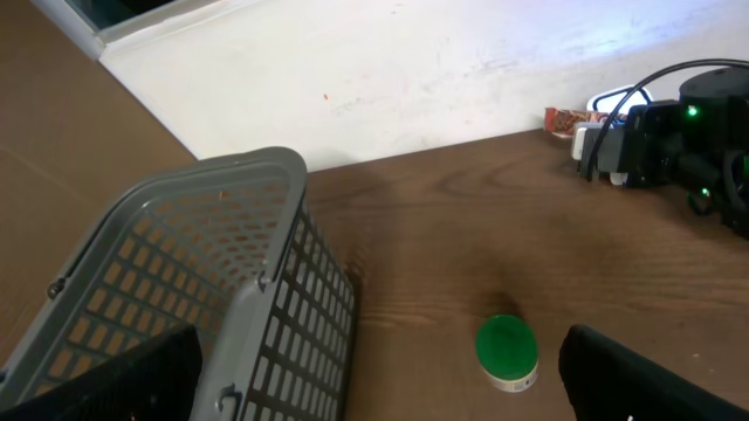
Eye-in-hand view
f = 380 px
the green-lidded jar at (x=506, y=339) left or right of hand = right
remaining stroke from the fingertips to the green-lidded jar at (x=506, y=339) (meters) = 0.24
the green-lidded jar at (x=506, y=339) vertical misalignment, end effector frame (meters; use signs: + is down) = 0.24
